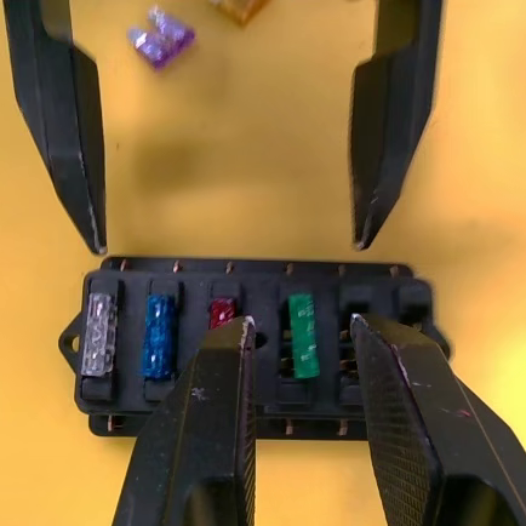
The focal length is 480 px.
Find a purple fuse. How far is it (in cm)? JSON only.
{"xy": [159, 39], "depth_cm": 15.9}
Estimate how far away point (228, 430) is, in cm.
6.4
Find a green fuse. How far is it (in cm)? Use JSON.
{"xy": [302, 336], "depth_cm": 11.8}
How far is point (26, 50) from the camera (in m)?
0.107
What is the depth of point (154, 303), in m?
0.116
